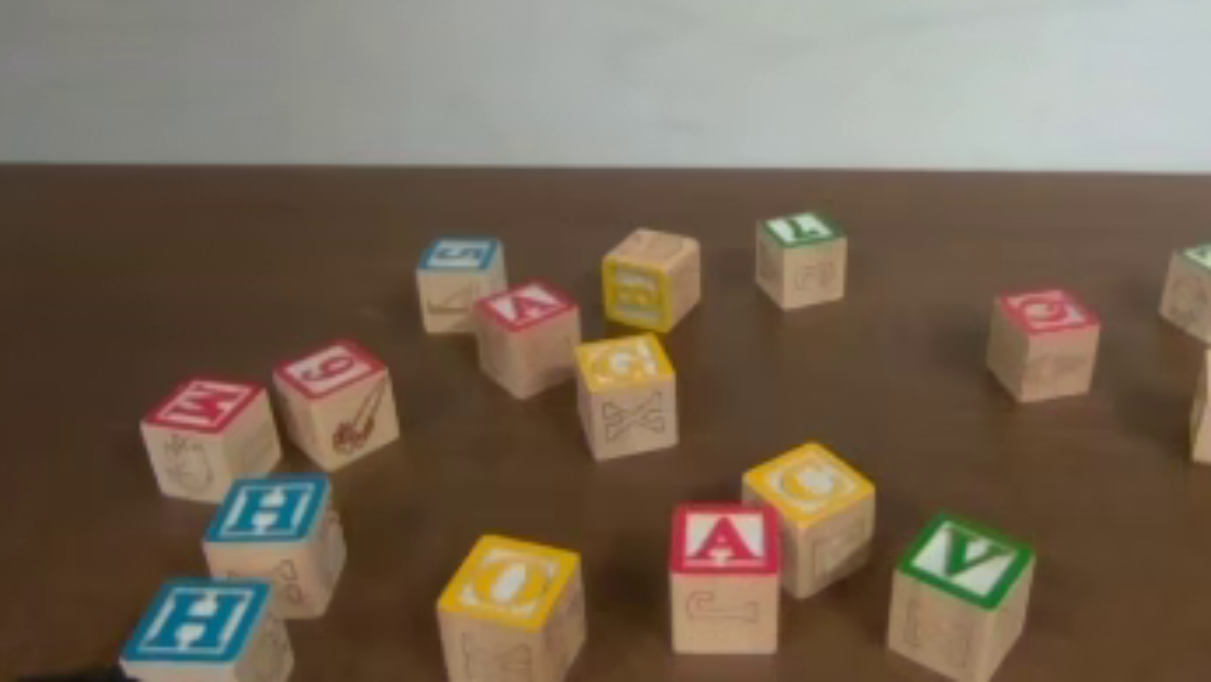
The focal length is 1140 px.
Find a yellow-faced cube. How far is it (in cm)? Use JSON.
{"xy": [516, 617], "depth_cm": 29.3}
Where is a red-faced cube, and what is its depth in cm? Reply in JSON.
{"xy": [211, 428], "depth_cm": 36.8}
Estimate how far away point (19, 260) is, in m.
0.54
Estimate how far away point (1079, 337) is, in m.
0.42
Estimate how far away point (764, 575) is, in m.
0.31
